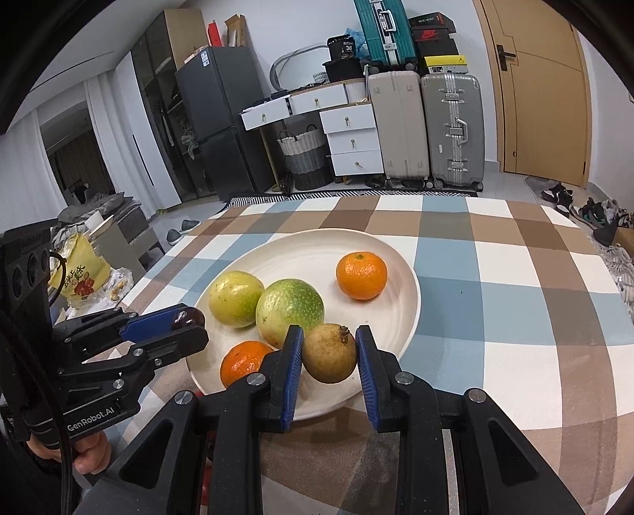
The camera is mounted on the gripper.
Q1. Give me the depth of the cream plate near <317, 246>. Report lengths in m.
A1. roughly 0.307 meters

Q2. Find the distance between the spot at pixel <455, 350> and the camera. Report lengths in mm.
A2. roughly 172 millimeters

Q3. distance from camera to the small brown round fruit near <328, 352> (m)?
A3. roughly 0.104 meters

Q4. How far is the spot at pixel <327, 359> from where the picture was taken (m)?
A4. roughly 0.104 meters

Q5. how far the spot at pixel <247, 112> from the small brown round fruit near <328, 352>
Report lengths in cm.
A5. roughly 223.6 centimeters

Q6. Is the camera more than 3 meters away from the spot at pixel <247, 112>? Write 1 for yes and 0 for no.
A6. 0

